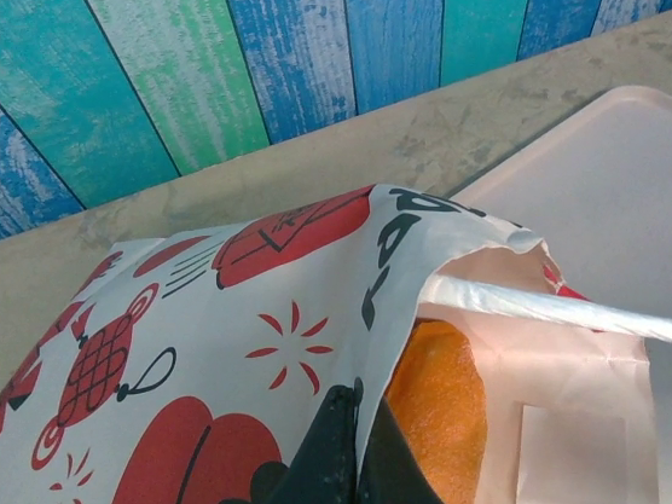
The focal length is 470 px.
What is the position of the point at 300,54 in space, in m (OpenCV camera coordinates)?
(-0.031, -0.175, 0.417)

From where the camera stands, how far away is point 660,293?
1.073 ft

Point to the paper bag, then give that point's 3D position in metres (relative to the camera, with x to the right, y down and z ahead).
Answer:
(204, 342), at (-0.042, 0.029, 0.152)

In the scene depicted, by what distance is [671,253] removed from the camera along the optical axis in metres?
0.342

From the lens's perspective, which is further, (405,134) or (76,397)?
(405,134)

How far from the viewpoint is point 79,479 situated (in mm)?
152

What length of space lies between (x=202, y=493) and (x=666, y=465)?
0.912 feet

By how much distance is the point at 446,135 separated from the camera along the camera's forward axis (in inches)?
17.27

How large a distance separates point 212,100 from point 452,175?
0.224 meters

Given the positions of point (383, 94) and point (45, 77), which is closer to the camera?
point (45, 77)

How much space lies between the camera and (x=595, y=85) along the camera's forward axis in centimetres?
45.4

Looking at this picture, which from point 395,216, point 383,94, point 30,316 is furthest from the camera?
point 383,94

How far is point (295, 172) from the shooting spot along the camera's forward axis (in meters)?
0.436

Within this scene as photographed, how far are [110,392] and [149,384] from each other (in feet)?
0.069

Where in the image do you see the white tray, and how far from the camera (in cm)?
[639,197], 37.2 cm

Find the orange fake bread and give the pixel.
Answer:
(440, 403)

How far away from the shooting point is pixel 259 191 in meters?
0.428

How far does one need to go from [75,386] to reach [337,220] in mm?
121

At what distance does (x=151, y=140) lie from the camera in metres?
0.430

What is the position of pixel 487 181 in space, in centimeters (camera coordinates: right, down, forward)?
(12.8, -5.9, 39.3)
